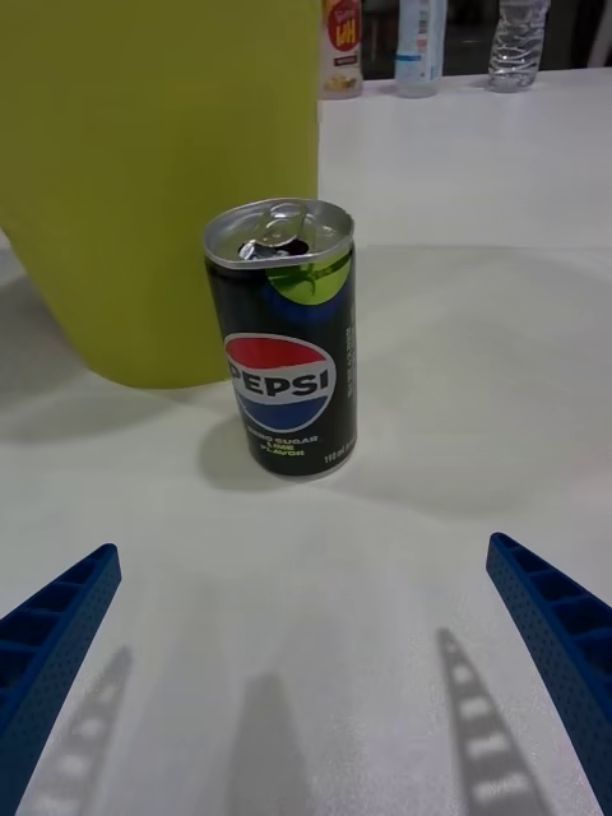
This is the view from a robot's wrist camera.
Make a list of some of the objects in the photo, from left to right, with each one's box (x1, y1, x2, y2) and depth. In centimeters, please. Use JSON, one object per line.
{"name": "yellow-green plastic bin", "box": [0, 0, 320, 388], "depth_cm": 18.0}
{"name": "black pepsi can", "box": [204, 199, 356, 477], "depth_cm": 15.4}
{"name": "bottle with red label", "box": [321, 0, 363, 98], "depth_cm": 67.2}
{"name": "bottle with blue label", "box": [395, 0, 448, 98], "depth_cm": 65.4}
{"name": "clear plastic bottle", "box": [488, 0, 550, 92], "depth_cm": 66.3}

